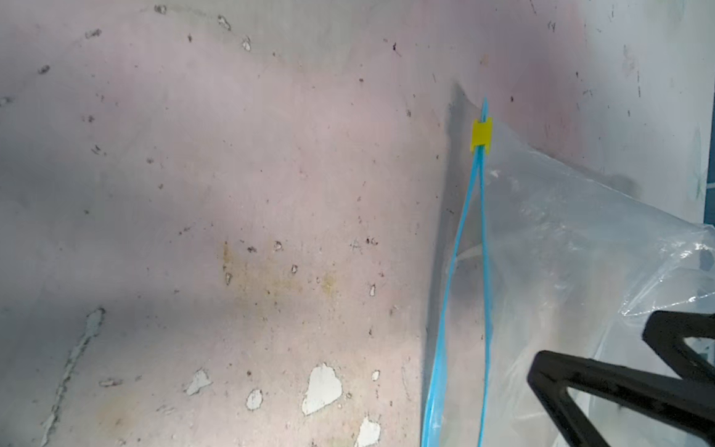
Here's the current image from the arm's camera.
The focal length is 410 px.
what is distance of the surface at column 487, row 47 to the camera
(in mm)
Maybe 260 mm.
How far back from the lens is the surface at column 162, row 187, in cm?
Somewhere near 12.4 cm.
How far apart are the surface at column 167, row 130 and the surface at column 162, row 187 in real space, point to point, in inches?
Just about 0.6 in.
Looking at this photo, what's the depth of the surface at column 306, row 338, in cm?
Roughly 15.7 cm from the viewpoint.
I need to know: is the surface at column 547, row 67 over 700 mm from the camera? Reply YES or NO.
NO
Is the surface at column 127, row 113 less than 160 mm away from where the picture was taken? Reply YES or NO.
YES
